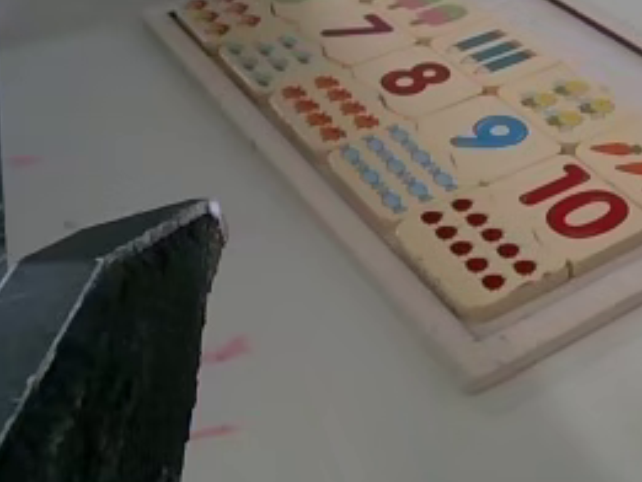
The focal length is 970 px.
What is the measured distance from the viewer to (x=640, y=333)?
0.20 m

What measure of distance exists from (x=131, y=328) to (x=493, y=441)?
0.12 m

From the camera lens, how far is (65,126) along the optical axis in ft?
0.94

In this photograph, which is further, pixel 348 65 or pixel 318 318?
pixel 348 65

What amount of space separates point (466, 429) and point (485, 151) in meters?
0.09

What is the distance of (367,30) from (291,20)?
0.03 metres

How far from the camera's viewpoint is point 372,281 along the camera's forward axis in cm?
21.9

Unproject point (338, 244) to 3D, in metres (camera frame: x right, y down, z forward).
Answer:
(0.004, 0.000, 0.230)

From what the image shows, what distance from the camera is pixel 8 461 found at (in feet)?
0.21

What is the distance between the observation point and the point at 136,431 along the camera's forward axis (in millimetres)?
82

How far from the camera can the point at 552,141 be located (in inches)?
9.82

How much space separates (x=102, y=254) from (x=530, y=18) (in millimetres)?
257

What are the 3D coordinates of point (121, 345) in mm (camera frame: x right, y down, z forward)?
(-16, 8, 79)

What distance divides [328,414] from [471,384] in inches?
1.14

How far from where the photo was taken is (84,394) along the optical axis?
2.83 inches

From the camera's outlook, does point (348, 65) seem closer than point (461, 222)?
No

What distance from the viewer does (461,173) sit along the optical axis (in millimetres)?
243

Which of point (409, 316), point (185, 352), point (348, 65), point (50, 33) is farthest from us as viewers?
point (50, 33)

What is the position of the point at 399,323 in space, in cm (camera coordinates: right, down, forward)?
(1.7, 1.7, 20.9)

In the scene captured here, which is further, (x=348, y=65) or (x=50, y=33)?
(x=50, y=33)

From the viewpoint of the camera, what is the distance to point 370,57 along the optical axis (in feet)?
0.96

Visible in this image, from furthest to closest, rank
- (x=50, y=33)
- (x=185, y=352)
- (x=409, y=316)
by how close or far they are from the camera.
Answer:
(x=50, y=33) > (x=409, y=316) > (x=185, y=352)

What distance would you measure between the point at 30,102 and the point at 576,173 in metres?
0.17
